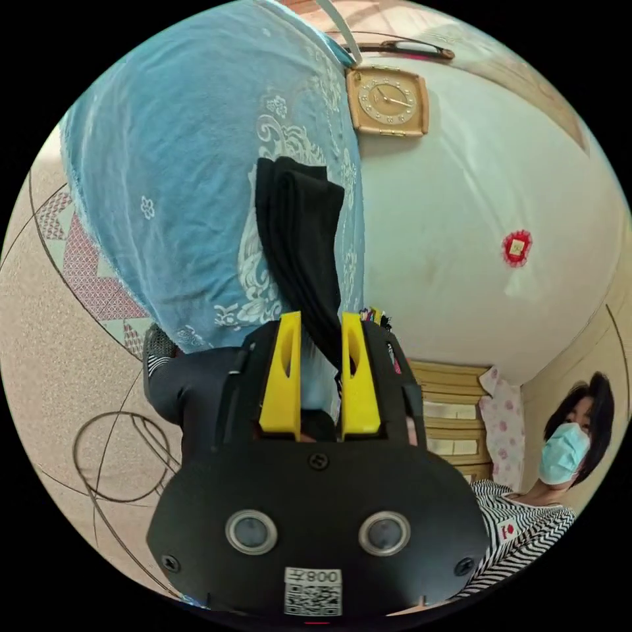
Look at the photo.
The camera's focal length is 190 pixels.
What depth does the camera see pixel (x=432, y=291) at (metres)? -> Depth: 1.61 metres.
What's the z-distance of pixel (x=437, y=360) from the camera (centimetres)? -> It's 241 centimetres away.
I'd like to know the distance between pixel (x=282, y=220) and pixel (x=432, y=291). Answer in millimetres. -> 1824 millimetres or so.
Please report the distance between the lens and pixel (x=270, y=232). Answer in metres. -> 0.23 metres.
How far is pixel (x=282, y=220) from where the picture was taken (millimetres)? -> Somewhere near 233 millimetres.
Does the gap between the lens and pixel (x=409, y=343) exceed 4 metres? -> No
